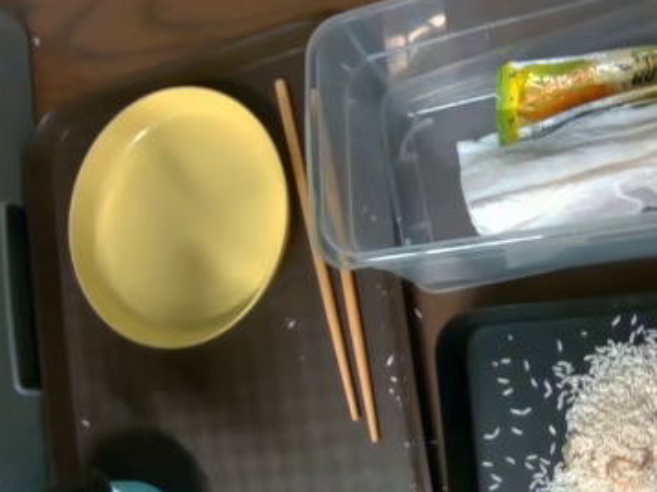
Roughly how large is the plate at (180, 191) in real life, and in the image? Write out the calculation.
Actual span ≈ 18.5 cm
Edges: (158, 345), (200, 88)
Span in the image = sqrt((200 - 158)^2 + (345 - 88)^2) = 260 px
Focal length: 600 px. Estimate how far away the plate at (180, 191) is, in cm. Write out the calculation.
Depth = focal length * actual span / span in the image = 600 * 18.5 / 260 = 42.7 cm
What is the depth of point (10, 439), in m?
0.431
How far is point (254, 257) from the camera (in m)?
0.417
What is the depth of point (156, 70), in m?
0.449
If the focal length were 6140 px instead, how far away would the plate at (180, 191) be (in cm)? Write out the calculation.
Depth = focal length * actual span / span in the image = 6140 * 18.5 / 260 = 436.9 cm
